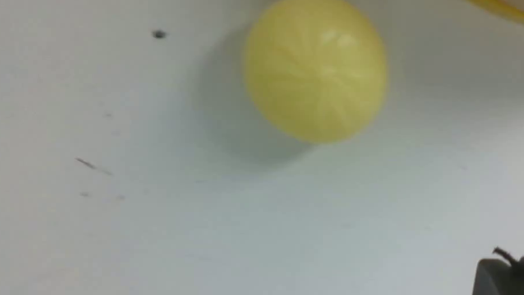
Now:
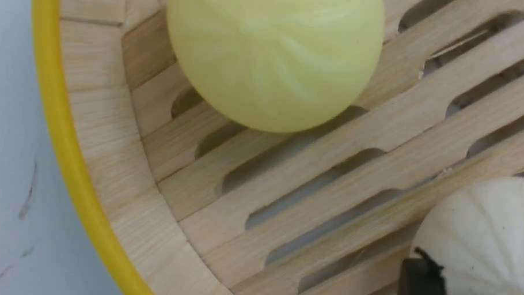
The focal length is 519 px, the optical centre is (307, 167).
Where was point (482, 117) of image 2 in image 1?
out of view
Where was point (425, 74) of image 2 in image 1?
out of view
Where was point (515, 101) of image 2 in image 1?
out of view
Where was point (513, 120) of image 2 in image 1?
out of view
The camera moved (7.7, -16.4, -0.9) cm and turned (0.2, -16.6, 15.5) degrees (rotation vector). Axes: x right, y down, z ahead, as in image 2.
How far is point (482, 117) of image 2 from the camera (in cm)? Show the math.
In image 1: out of view, so can't triangulate
Depth by eye: about 15.2 cm
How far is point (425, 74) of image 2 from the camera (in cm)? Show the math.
In image 1: out of view, so can't triangulate
Depth by eye: about 15.1 cm
